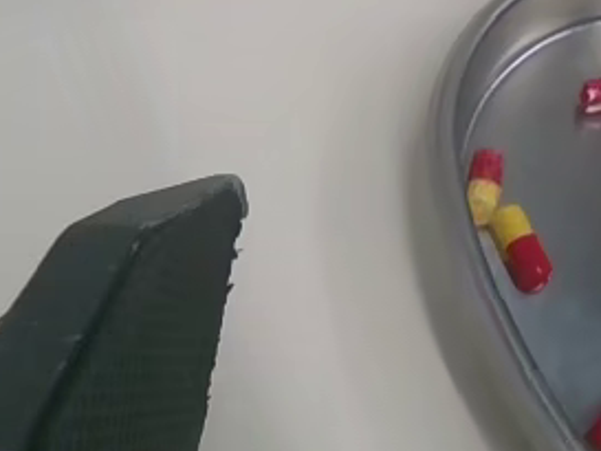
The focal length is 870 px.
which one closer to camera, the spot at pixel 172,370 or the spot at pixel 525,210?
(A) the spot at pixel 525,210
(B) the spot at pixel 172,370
(B)
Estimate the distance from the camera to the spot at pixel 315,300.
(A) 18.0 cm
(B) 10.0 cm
(A)
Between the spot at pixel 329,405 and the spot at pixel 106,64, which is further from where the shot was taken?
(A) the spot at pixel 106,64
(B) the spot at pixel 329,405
(A)
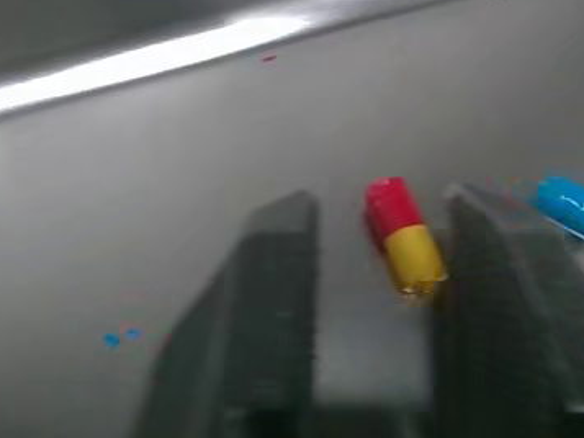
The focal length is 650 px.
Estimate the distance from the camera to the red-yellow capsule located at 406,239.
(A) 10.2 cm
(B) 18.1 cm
(A)
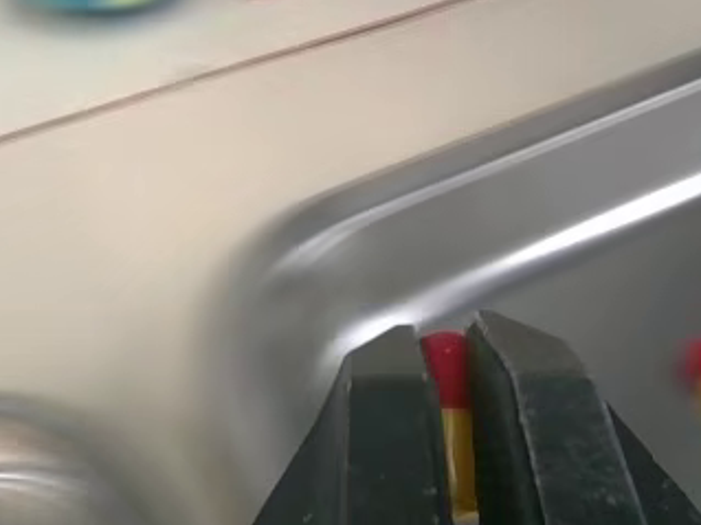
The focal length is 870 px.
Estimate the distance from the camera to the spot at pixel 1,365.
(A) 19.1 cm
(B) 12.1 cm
(A)
